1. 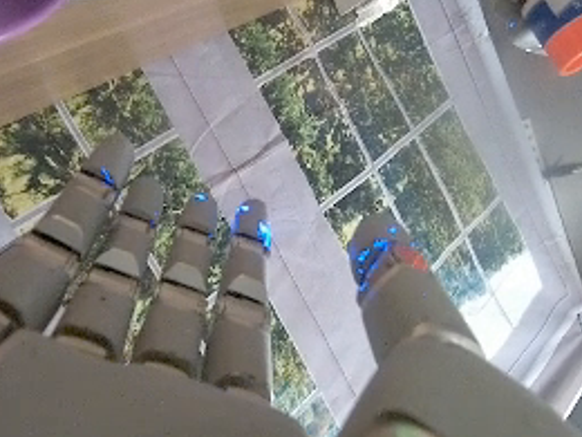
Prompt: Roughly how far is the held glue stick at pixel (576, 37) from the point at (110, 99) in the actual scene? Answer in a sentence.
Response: The distance from the held glue stick at pixel (576, 37) to the point at (110, 99) is 0.498m.

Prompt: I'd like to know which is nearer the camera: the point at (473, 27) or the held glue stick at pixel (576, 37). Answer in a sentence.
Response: Between the point at (473, 27) and the held glue stick at pixel (576, 37), the one more in the foreground is the held glue stick at pixel (576, 37).

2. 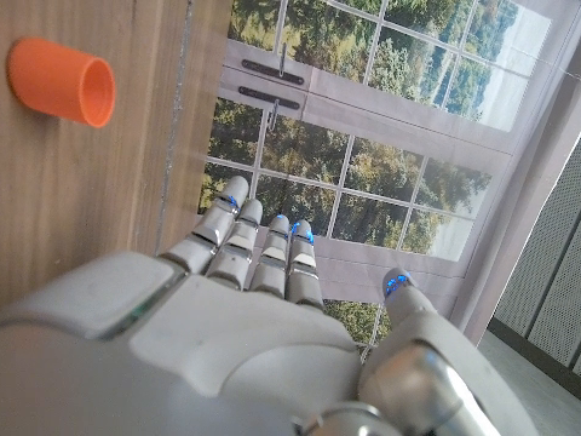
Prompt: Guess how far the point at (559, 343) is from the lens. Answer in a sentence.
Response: As far as I can tell, the point at (559, 343) is 1.099m from the camera.

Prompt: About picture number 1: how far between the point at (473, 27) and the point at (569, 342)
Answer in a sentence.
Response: The straight-line distance between the point at (473, 27) and the point at (569, 342) is 0.591m.

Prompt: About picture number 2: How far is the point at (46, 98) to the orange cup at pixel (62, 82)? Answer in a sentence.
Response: The real-world distance between the point at (46, 98) and the orange cup at pixel (62, 82) is approximately 0.010m.

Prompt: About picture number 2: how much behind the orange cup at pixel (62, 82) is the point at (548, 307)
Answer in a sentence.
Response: The depth offset of the point at (548, 307) relative to the orange cup at pixel (62, 82) is 1.032m.

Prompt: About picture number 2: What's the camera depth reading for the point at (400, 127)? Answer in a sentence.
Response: The distance from the camera to the point at (400, 127) is 0.622m.

